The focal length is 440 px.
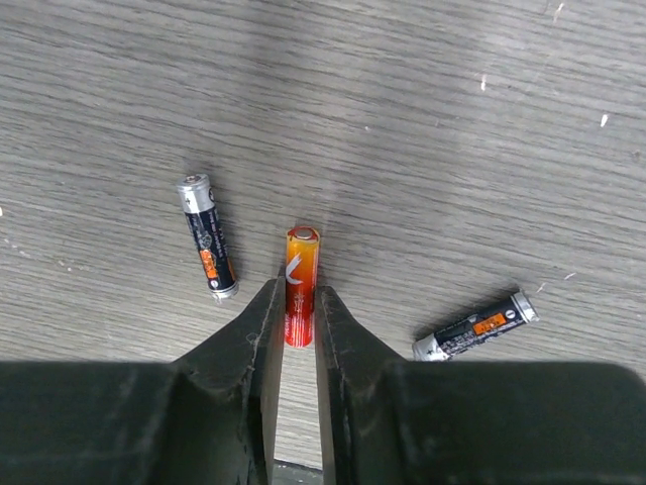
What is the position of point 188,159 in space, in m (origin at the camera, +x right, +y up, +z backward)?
(-0.042, 0.026, -0.134)

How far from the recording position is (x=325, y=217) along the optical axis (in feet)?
0.460

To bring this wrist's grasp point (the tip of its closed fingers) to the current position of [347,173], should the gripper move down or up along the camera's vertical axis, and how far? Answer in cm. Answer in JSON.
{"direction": "up", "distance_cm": 3.8}

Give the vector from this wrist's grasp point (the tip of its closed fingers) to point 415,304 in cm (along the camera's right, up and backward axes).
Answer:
(4.1, -0.4, -0.4)

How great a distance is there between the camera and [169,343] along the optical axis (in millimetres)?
171

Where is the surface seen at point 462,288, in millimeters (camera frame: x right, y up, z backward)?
(47, -15, -149)

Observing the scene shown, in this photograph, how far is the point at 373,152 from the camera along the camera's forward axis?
0.129 meters

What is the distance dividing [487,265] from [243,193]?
0.082 meters

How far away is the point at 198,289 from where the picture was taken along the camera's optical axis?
0.517 ft

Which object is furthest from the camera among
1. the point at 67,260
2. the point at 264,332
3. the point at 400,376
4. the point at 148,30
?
the point at 67,260

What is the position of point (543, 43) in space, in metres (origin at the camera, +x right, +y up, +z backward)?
(0.056, 0.051, -0.113)

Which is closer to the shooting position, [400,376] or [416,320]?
[400,376]

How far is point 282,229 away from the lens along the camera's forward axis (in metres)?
0.143

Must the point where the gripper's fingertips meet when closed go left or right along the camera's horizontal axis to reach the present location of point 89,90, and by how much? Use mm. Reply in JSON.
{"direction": "left", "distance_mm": 61}

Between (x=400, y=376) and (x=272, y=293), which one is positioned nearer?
(x=400, y=376)

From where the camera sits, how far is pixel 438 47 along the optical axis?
115mm

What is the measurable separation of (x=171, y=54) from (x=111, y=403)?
11.2 centimetres

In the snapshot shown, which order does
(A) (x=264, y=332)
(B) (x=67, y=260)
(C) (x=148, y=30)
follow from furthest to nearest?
(B) (x=67, y=260) → (C) (x=148, y=30) → (A) (x=264, y=332)

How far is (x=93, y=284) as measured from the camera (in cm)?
16.0

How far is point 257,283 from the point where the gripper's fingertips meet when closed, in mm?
16

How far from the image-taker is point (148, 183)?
139mm

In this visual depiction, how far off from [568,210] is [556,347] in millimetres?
54

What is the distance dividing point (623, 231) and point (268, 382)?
11.6 cm

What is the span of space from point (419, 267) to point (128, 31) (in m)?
0.112

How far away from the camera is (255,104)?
0.125 m

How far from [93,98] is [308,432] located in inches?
6.06

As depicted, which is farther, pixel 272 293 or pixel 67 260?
pixel 67 260
